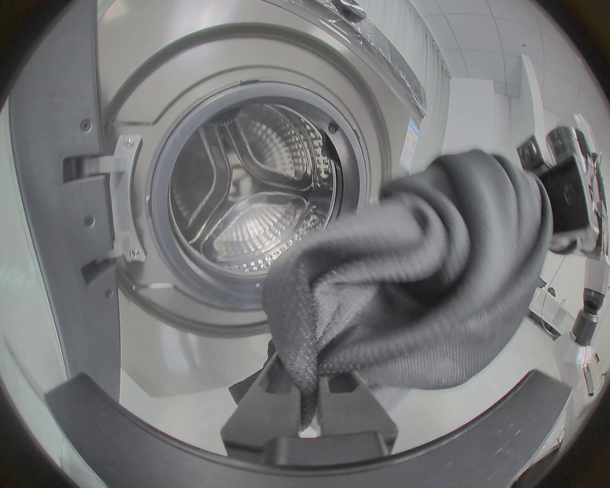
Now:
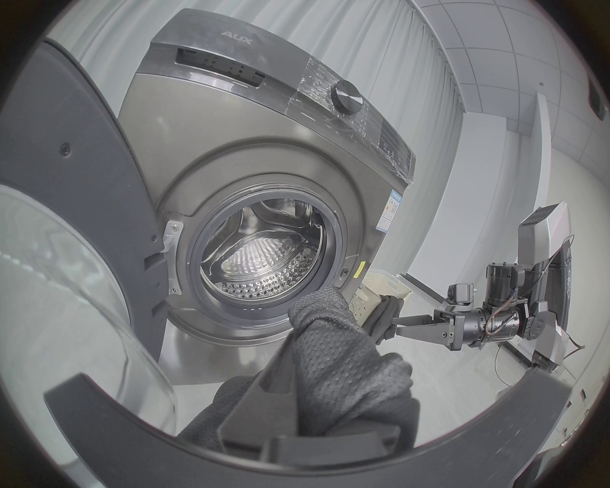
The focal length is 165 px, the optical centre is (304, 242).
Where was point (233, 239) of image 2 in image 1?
[224, 208]
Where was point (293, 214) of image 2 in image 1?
[292, 175]
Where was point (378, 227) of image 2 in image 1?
[401, 162]
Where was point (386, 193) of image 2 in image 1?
[405, 119]
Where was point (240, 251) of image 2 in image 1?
[236, 224]
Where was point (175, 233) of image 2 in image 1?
[129, 150]
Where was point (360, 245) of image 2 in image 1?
[382, 187]
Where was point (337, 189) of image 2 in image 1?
[351, 101]
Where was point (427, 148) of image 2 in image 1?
hidden
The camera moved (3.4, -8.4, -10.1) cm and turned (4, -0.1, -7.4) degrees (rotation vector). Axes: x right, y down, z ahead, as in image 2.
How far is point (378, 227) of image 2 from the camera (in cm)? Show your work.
In image 1: (401, 162)
Lens distortion: too large to triangulate
Depth by eye ≈ 41.5 cm
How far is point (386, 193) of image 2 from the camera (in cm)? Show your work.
In image 1: (405, 119)
Lens distortion: too large to triangulate
Depth by eye ≈ 37.2 cm
